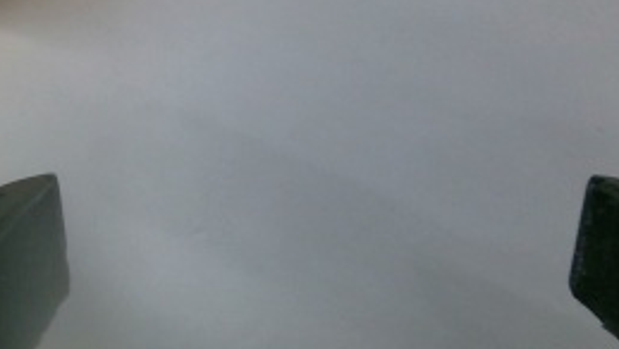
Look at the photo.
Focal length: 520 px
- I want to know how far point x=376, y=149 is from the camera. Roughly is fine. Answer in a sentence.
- I'd estimate 15 cm.
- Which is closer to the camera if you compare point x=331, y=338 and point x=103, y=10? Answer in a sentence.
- Point x=331, y=338 is closest.
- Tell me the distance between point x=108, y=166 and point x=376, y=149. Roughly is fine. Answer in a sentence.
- I get 8 cm.
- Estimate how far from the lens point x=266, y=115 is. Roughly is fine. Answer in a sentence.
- It's about 15 cm away.
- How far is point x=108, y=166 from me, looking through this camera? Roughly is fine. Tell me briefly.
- Estimated at 15 cm.
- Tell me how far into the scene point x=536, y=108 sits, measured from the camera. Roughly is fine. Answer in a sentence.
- I'd estimate 15 cm.
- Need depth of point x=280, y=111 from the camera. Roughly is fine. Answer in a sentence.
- The depth is 15 cm.
